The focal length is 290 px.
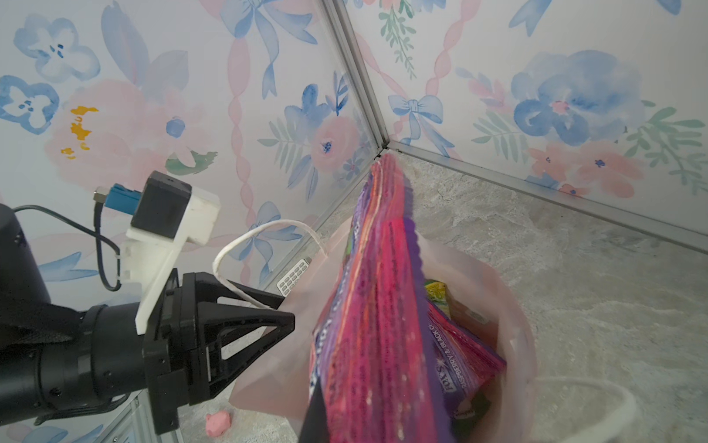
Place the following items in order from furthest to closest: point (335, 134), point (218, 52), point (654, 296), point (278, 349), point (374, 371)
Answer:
point (335, 134)
point (218, 52)
point (654, 296)
point (278, 349)
point (374, 371)

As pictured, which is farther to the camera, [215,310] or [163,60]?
[163,60]

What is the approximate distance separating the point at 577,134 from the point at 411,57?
293 millimetres

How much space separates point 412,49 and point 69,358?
0.591 metres

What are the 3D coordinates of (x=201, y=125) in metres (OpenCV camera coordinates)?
(-0.264, -0.155, 0.492)

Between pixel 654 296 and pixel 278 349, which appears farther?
pixel 654 296

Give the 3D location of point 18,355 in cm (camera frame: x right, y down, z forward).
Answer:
(-19.5, 7.3, 15.6)

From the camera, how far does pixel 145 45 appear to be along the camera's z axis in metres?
0.403

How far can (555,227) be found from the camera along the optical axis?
1.584 feet

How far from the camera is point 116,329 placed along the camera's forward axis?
0.180 m

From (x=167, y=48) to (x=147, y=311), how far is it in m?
0.412

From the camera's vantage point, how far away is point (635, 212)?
0.469m

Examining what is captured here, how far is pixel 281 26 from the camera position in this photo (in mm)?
532

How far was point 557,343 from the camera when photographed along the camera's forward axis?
1.304 feet

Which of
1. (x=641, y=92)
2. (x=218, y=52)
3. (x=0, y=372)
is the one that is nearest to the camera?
(x=0, y=372)

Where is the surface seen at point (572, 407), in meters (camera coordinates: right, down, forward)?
(0.254, 0.204, 0.359)

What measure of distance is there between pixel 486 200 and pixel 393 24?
34.0 cm

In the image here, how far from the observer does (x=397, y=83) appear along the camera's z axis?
24.68 inches

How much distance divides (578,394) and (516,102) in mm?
383

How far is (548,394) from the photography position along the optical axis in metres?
0.372

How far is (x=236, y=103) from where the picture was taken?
1.713ft

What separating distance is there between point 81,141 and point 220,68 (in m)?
0.229

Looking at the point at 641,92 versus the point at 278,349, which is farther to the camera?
the point at 641,92
